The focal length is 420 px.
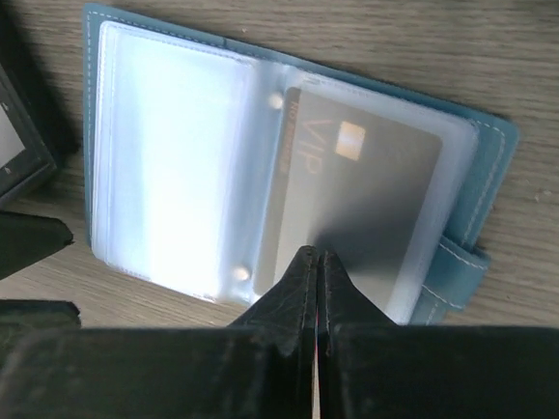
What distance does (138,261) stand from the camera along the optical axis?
181 mm

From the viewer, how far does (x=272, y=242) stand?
158 mm

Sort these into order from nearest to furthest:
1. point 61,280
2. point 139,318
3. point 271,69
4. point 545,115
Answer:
point 545,115
point 271,69
point 139,318
point 61,280

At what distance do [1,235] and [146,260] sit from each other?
7.3 centimetres

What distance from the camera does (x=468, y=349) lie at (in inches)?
1.24

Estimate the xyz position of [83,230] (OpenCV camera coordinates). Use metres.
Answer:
(-0.097, 0.010, 0.221)

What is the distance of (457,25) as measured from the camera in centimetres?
11.8

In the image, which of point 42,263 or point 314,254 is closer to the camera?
point 314,254

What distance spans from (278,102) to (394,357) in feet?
0.391

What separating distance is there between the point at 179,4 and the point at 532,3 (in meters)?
0.119

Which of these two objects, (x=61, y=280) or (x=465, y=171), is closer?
(x=465, y=171)

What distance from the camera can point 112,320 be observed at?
0.764 feet

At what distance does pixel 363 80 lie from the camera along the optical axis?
134mm

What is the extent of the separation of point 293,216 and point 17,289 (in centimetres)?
20.2

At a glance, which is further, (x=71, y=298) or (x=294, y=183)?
(x=71, y=298)

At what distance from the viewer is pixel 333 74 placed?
0.138 m

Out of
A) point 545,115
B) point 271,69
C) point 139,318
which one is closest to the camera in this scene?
point 545,115

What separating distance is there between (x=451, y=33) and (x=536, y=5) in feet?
0.076

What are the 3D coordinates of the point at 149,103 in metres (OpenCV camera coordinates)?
(-0.046, -0.038, 0.154)

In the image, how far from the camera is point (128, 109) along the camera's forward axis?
15.8 centimetres

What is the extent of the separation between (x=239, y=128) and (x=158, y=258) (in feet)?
0.222

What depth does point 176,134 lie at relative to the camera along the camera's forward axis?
0.505ft

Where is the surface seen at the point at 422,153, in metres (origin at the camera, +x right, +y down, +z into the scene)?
(0.042, -0.017, 0.119)
